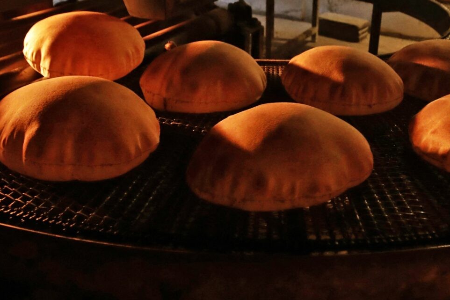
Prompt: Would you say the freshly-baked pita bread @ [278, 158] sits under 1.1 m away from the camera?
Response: Yes.

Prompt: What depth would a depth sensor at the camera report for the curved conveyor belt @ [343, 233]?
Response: I'd estimate 0.502 m.

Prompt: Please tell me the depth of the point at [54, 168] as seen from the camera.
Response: That's 0.544 m.

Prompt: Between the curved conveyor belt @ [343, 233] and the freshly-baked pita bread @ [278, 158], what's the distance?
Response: Just about 0.094 m.

